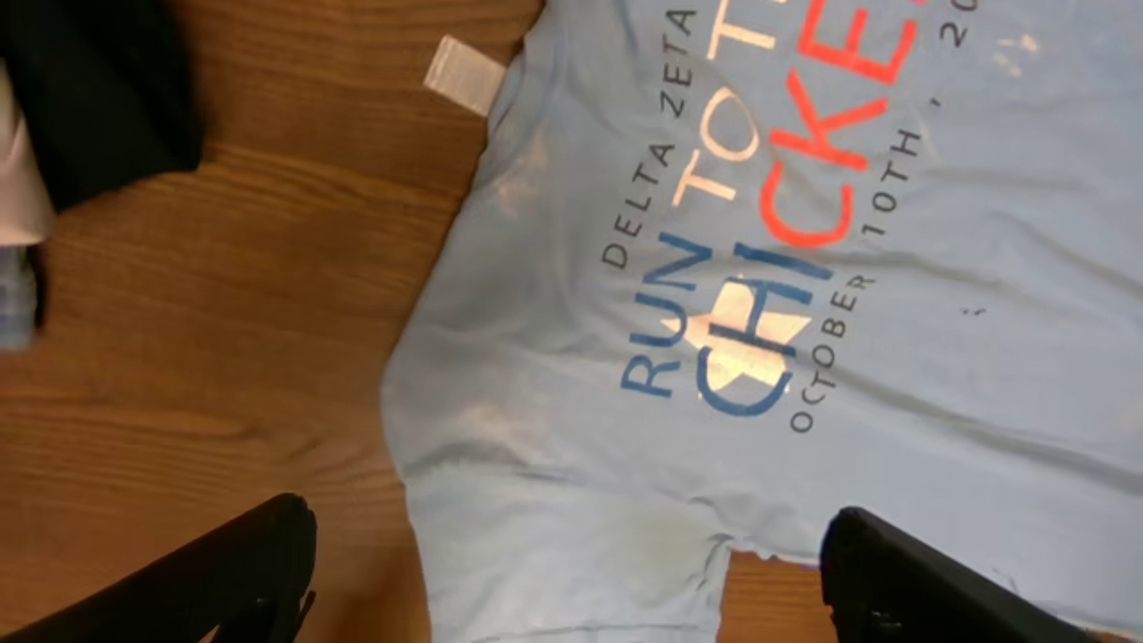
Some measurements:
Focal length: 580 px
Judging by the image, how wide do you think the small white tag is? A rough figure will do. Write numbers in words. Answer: Three centimetres.
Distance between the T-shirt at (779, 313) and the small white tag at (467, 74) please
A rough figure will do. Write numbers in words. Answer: Twenty-two centimetres.
